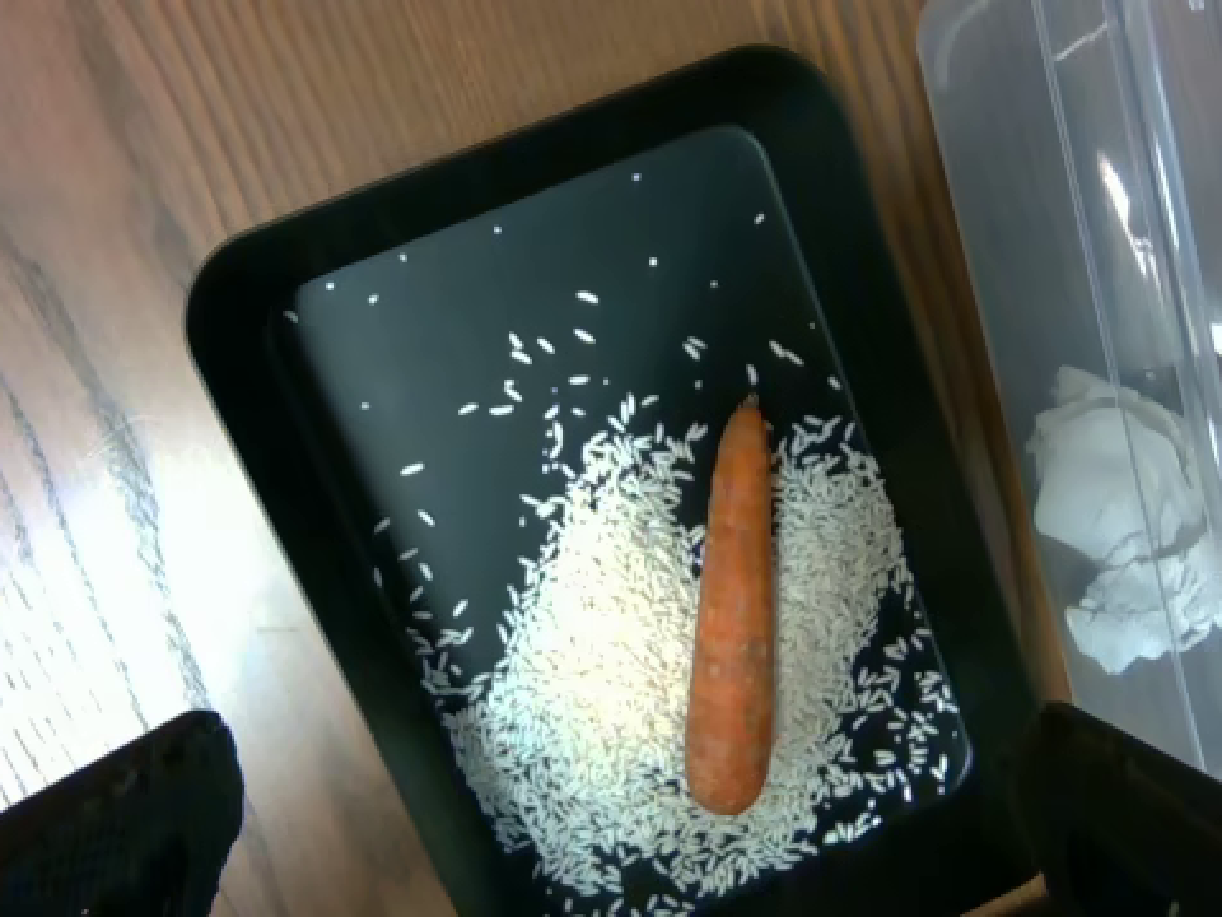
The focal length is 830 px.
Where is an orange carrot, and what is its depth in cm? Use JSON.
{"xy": [734, 612], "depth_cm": 25.6}
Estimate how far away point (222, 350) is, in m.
0.226
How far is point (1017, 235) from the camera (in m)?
0.278
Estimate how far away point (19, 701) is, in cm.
25.5
